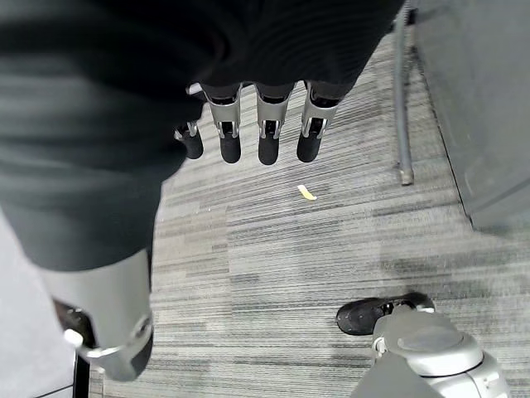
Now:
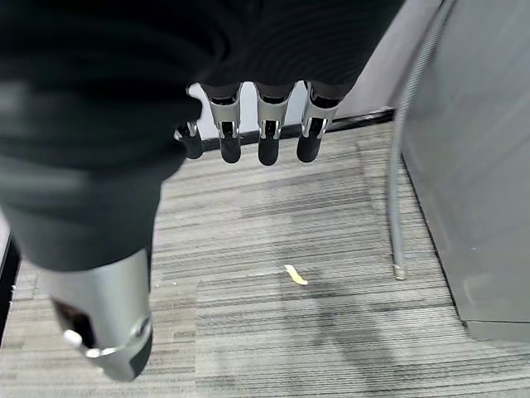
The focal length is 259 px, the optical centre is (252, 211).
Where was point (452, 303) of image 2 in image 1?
[459, 202]
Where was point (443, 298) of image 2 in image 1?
[450, 198]
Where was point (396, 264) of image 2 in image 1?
[401, 170]
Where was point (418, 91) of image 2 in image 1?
out of view
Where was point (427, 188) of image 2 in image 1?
[435, 88]
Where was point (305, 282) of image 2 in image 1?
[315, 197]
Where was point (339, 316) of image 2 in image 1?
[345, 222]
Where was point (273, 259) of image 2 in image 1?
[287, 181]
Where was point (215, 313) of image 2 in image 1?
[241, 229]
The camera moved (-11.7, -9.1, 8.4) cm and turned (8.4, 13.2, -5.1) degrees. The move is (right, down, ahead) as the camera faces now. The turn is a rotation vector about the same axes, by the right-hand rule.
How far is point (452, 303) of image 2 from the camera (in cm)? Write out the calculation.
In image 1: (459, 202)
Lens distortion: small
Without the rotation = (459, 202) rotated by (-8.4, -13.2, 5.1) degrees = (375, 253)
Disparity in x = 375 - 452 = -77 px
Pixels from centre = 375 - 252 = 123 px
Depth = (focal length * move right - pixels from centre * move ahead) / disparity = (259 * (-11.7) - 123 * 8.4) / (-77) = (-3030.3 - 1033.2) / (-77) = -4063.5 / (-77) = 52.8 cm
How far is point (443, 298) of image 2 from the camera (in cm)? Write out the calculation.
In image 1: (450, 198)
Lens distortion: small
Without the rotation = (450, 198) rotated by (-8.4, -13.2, 5.1) degrees = (368, 248)
Disparity in x = 368 - 443 = -75 px
Pixels from centre = 368 - 252 = 116 px
Depth = (focal length * move right - pixels from centre * move ahead) / disparity = (259 * (-11.7) - 116 * 8.4) / (-75) = (-3030.3 - 974.4) / (-75) = -4004.7 / (-75) = 53.4 cm
